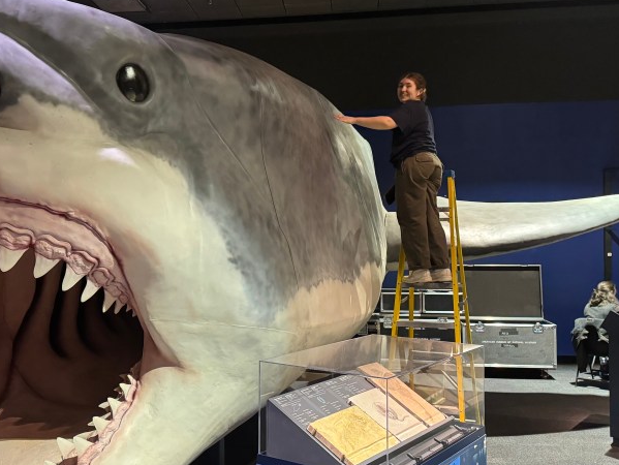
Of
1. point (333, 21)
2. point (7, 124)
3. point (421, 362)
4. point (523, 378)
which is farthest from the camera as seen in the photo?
point (333, 21)

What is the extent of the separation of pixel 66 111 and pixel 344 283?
1332 mm

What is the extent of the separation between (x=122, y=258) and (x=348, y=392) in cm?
67

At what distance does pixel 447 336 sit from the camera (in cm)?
710

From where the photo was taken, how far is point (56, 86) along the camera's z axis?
1.61 metres

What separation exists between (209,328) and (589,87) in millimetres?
7811

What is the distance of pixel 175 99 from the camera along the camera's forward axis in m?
1.94

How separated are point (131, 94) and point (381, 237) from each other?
5.64 feet

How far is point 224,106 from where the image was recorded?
215cm

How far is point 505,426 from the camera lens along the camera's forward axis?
524 cm

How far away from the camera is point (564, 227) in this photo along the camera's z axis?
5.05 m

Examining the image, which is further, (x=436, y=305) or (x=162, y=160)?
(x=436, y=305)

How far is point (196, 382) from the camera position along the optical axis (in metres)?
1.92

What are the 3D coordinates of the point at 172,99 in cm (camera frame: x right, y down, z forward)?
(-38, -37, 192)

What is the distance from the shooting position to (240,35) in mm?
8810

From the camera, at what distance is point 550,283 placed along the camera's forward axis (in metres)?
8.46

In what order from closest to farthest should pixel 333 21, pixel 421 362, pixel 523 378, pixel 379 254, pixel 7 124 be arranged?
pixel 7 124, pixel 421 362, pixel 379 254, pixel 523 378, pixel 333 21

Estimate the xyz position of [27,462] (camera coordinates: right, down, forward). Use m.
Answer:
(-0.80, 0.65, 1.95)

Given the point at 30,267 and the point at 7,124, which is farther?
the point at 30,267

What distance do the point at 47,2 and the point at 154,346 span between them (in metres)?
0.92

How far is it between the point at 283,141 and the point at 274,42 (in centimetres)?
674

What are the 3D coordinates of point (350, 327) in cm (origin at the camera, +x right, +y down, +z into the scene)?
(16, 37, 277)
